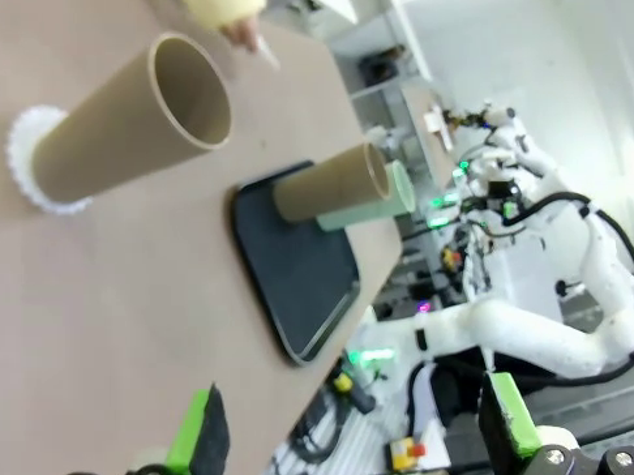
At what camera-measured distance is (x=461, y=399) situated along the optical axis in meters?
2.725

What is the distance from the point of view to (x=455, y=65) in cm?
471.2

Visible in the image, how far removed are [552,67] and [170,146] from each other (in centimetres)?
501.0

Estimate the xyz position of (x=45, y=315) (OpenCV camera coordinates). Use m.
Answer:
(-0.208, 0.060, 0.322)

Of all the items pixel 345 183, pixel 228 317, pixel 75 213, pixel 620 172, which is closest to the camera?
pixel 75 213

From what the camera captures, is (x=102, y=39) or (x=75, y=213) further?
(x=102, y=39)

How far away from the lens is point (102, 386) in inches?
13.81

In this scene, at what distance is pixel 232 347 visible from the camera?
1.710 ft

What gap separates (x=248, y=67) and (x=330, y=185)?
10.59 inches

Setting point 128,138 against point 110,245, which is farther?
point 110,245

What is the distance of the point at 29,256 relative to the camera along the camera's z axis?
1.057ft

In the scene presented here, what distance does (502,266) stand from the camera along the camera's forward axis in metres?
2.570

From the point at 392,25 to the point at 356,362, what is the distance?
3.706m

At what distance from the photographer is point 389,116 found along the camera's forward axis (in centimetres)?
494.5

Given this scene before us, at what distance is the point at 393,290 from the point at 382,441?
165.8 centimetres

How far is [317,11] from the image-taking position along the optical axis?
401.7cm

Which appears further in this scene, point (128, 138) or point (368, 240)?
point (368, 240)

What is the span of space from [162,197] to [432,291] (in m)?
2.299

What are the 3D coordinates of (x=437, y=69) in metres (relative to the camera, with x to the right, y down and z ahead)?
(1.300, -1.795, 4.805)

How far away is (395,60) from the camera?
4.812m

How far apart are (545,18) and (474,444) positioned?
163.01 inches

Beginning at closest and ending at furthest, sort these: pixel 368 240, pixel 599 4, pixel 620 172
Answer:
pixel 368 240
pixel 599 4
pixel 620 172

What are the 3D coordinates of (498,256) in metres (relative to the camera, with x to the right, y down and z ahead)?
(1.045, 0.111, 2.610)
